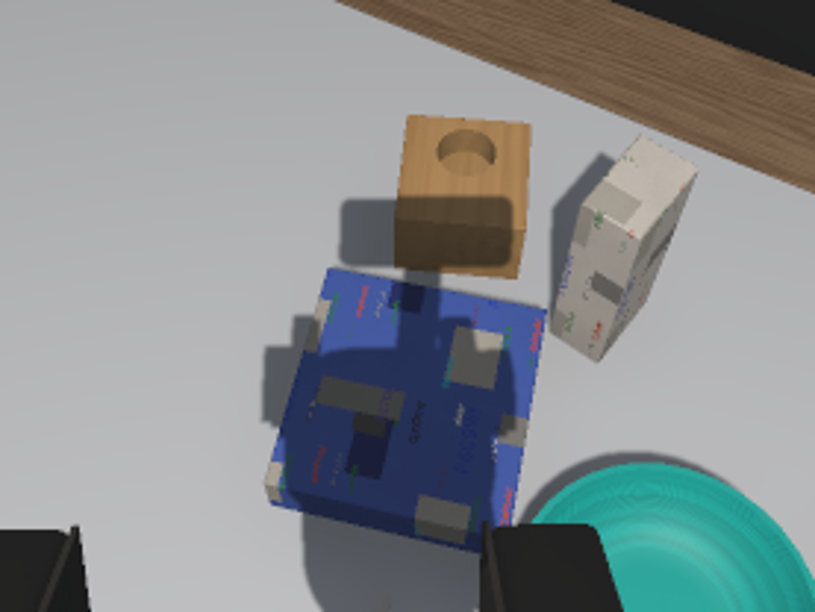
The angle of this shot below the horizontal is 62°.
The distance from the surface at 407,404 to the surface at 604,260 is 11 centimetres.
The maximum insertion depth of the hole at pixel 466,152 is 2 centimetres.
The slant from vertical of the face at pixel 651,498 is 42°.
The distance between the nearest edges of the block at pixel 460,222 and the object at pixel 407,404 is 2 centimetres.
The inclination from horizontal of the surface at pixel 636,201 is 0°.
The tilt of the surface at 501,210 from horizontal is 1°.
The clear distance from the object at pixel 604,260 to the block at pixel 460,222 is 3 centimetres.
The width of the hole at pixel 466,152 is 3 centimetres.
